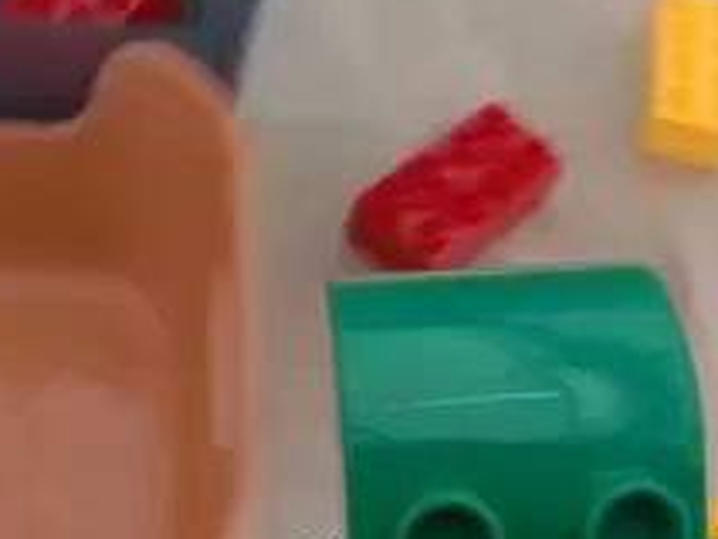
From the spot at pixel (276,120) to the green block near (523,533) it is 0.278 meters.
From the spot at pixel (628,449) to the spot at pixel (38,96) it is 0.206 meters.
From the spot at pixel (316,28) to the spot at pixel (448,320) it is 0.299 meters.
